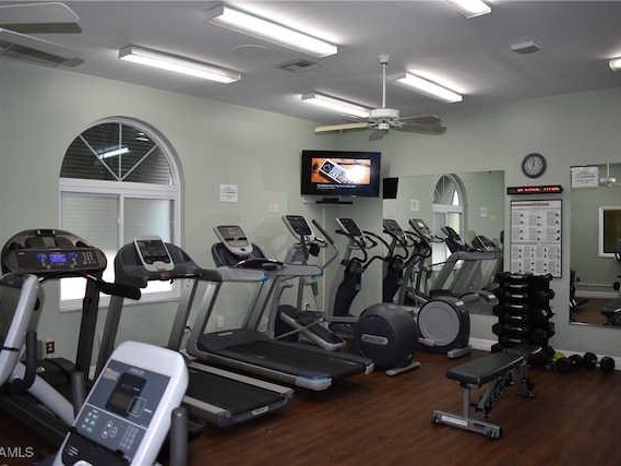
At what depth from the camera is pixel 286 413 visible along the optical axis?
13.9 feet

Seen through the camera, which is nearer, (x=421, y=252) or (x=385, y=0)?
(x=385, y=0)

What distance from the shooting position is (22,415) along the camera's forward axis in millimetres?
3816

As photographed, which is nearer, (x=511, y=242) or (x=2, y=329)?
(x=2, y=329)

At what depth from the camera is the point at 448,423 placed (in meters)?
3.97

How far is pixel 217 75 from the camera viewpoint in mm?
5019

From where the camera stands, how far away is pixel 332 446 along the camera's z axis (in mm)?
3608

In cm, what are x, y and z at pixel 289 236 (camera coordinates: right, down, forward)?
(-28, 4, 716)

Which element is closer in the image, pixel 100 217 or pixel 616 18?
pixel 616 18

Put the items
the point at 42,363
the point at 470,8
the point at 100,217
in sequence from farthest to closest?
the point at 100,217, the point at 42,363, the point at 470,8

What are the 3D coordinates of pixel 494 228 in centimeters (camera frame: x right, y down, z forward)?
(221, -5, 649)

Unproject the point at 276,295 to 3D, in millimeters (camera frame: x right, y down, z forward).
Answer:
(-366, 672, 5842)

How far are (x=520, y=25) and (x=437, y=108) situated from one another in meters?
2.74

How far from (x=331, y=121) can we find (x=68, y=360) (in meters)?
4.54

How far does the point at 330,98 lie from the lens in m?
5.90

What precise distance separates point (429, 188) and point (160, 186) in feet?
11.1

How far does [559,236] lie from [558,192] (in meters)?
0.48

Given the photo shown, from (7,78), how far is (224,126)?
2.34 meters

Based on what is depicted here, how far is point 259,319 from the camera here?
582 cm

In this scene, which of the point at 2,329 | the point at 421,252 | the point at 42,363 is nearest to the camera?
the point at 2,329

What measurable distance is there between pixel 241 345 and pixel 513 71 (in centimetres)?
374

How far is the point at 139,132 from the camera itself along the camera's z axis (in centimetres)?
581

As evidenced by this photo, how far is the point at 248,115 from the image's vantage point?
663 cm
